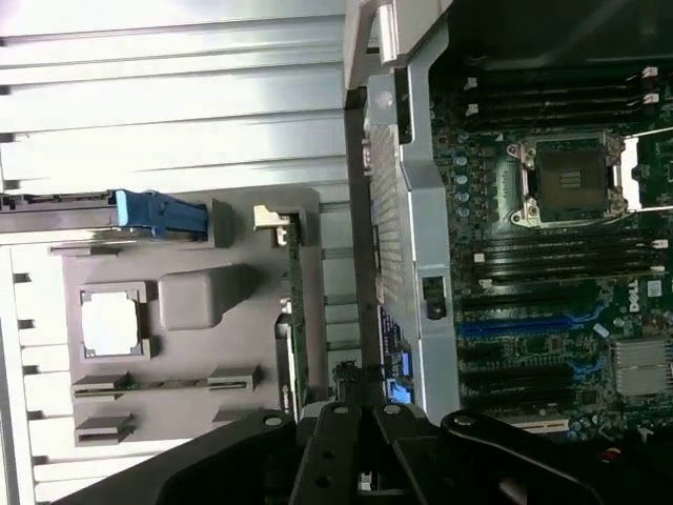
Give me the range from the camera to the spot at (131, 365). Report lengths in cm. Close to 34cm.
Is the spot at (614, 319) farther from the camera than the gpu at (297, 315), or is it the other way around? Probably the spot at (614, 319).
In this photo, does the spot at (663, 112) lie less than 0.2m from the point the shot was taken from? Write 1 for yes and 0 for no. 0
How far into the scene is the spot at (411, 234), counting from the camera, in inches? Approximately 7in.
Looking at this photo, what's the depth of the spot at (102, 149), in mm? 349mm, roughly.
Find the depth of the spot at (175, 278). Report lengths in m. Looks like 0.21m.
